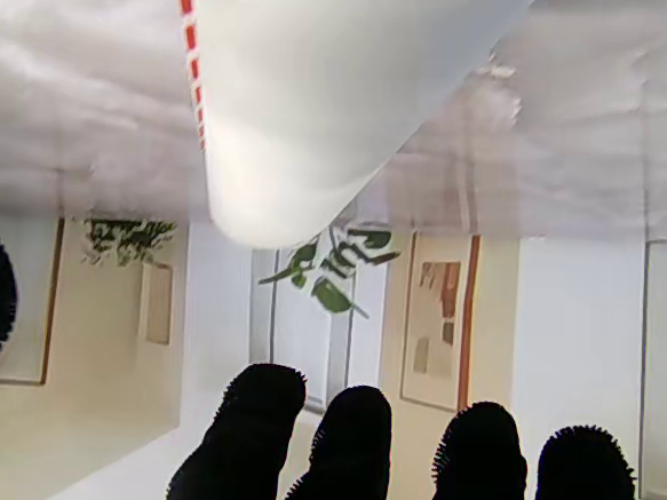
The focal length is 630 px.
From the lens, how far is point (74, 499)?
446 mm

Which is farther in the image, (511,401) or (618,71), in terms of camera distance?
(511,401)

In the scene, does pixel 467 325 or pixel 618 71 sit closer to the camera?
pixel 618 71

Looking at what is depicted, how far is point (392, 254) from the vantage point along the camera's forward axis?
1.926 feet

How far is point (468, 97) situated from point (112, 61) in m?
0.133

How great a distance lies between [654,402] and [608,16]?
19.10 inches

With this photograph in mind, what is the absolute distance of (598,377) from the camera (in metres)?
0.589

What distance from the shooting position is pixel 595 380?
588 mm

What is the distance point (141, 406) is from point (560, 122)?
14.43 inches

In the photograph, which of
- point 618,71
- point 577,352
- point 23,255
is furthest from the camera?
point 577,352

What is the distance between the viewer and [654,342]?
22.95 inches

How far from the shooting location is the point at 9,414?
0.451m

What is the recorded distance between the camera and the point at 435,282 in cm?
58.8

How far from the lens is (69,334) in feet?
1.577

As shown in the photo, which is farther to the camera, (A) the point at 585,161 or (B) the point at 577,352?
(B) the point at 577,352

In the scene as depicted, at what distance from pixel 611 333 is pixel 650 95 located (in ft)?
1.319

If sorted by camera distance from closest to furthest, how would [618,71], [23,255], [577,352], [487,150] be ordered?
[618,71] → [487,150] → [23,255] → [577,352]

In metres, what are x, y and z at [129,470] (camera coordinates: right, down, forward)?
(-0.159, 0.172, 0.463)

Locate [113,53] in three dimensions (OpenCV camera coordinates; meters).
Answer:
(-0.072, -0.063, 0.207)

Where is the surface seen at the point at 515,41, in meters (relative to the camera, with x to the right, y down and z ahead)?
(0.056, -0.064, 0.207)

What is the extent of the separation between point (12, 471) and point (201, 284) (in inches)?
8.29

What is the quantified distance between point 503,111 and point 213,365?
1.105ft

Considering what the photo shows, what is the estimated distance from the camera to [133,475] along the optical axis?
1.518 ft
